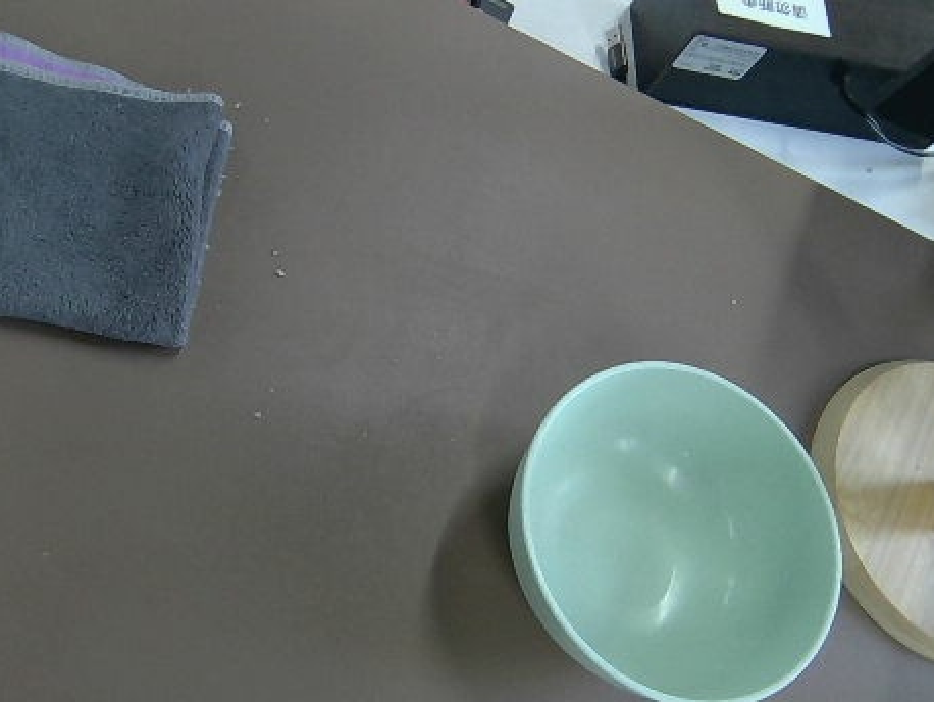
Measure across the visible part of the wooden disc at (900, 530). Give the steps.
Actual size ≈ 13.6 cm
Edge pixels: (900, 364), (900, 641)
Size in the image = 641 − 364 = 277 px
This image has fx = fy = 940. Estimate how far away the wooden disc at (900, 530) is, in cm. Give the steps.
Depth = focal length × actual size / size in the image = 940 × 13.6 / 277 = 46.2 cm
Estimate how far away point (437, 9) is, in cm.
48.8
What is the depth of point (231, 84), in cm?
44.6
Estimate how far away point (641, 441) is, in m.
0.400
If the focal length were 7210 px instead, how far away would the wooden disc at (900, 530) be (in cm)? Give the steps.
Depth = focal length × actual size / size in the image = 7210 × 13.6 / 277 = 354.0 cm
